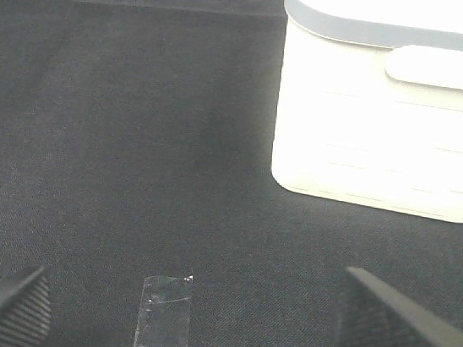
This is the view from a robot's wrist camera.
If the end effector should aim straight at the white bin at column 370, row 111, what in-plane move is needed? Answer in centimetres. In its own frame, the gripper should go toward the white bin at column 370, row 111 by 14.6 cm to the right and 0.9 cm up.
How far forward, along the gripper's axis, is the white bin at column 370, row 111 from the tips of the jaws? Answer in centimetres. Counting only the direction the gripper points, the white bin at column 370, row 111 is ahead of the jaw tips by 23.3 cm.
